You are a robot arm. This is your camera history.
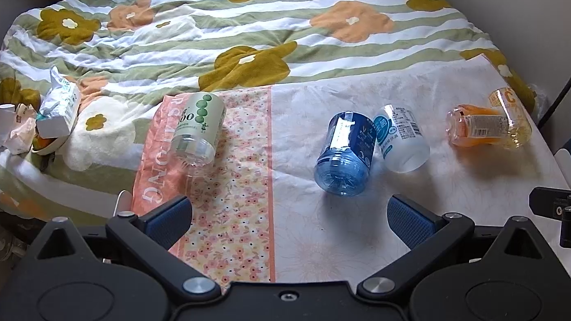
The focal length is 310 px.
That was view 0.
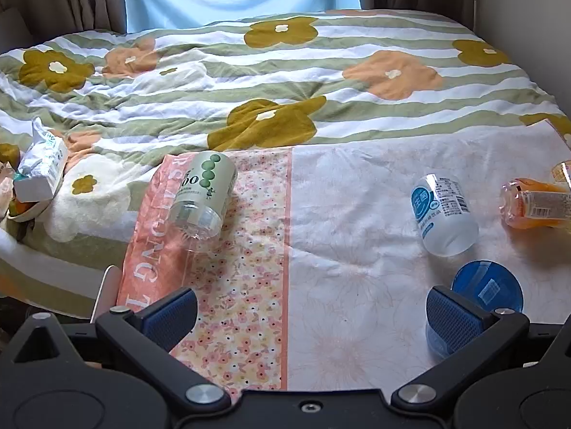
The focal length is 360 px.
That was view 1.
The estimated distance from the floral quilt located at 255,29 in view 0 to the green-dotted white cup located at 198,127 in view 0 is 702 mm.
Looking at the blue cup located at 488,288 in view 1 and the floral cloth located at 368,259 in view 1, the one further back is the floral cloth.
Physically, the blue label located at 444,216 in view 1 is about 89 mm in length.
